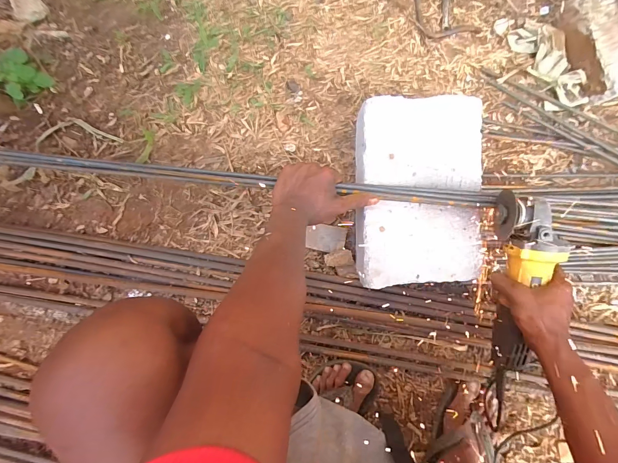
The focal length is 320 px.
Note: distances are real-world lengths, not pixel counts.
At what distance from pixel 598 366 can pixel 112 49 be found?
1138 millimetres

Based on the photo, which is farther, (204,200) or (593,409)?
(204,200)

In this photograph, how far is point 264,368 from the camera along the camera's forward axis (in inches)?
9.10

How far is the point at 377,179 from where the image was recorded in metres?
0.535

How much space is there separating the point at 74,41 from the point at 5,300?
536 millimetres

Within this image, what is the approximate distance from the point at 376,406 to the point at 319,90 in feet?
2.064

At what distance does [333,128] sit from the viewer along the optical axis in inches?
25.26

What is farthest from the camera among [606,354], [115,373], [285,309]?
[606,354]

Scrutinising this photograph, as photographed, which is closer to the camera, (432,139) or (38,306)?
(432,139)

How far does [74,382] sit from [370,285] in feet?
1.337

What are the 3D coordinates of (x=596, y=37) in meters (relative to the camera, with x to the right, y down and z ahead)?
(0.525, -0.355, 0.590)

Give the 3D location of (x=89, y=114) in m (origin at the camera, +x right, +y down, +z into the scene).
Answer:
(-0.446, -0.239, 0.647)

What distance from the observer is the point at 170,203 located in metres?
0.616

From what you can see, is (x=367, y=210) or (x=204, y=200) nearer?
(x=367, y=210)

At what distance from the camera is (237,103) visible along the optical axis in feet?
2.083

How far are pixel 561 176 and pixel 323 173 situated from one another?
50.8cm

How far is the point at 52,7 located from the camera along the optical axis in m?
0.652

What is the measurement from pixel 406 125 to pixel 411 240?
0.197 meters

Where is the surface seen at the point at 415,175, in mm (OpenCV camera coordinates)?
(177, -94, 537)

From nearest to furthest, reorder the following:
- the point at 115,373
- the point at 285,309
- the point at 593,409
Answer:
the point at 115,373 → the point at 285,309 → the point at 593,409

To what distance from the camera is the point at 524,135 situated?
2.140 feet

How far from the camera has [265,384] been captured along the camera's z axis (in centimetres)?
22.0

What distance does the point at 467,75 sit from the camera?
65.1cm
